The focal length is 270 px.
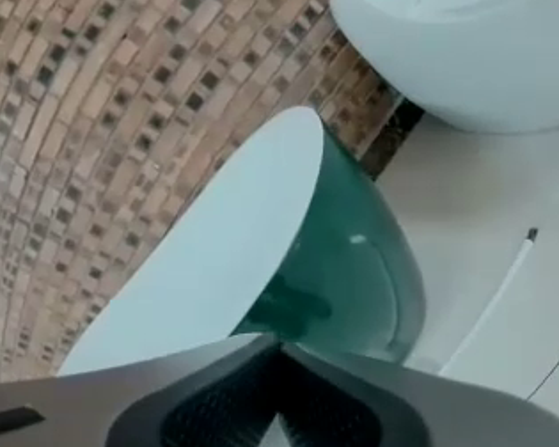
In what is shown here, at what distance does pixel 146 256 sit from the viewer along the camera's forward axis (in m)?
0.898

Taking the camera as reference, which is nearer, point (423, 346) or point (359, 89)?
point (423, 346)

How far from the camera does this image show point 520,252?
1.630 ft

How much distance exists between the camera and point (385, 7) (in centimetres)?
48.4

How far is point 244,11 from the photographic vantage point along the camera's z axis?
66.3 centimetres

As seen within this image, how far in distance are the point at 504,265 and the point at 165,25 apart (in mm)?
1086

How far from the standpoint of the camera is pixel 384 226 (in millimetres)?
430

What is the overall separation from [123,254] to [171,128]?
0.472 m

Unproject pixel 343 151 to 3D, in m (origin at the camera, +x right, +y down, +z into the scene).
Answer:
(0.099, -0.111, 0.400)

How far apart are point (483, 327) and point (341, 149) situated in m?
0.515

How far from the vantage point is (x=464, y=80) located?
0.520m

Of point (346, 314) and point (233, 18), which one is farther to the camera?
point (233, 18)

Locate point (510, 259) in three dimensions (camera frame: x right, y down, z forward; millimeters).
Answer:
(537, 92, 514)

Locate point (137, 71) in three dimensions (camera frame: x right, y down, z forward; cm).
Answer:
(-41.2, -43.4, 65.2)

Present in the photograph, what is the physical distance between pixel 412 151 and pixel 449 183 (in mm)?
238

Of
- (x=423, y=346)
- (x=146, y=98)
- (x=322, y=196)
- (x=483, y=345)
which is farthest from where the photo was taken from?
(x=146, y=98)

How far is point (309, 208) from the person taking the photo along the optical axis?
316 millimetres

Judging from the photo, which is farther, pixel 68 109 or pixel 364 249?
pixel 68 109

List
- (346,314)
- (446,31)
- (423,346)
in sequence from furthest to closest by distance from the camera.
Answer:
1. (423,346)
2. (446,31)
3. (346,314)

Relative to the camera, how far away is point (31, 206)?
70.0 centimetres

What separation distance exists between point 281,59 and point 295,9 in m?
0.172

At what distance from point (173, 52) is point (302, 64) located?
40.5 cm

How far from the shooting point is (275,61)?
756 mm
